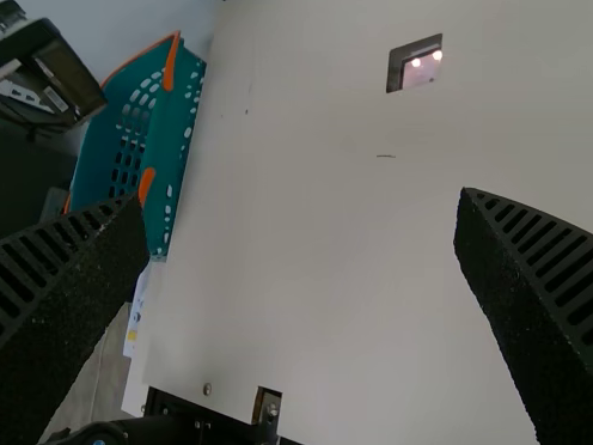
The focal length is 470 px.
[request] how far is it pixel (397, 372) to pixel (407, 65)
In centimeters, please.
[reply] 29.7
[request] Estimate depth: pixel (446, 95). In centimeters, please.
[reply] 42.5
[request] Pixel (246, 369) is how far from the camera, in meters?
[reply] 0.532
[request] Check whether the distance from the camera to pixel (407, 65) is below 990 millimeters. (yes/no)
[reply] yes
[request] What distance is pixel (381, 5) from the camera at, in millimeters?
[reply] 513
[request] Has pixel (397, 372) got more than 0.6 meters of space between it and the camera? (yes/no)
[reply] no
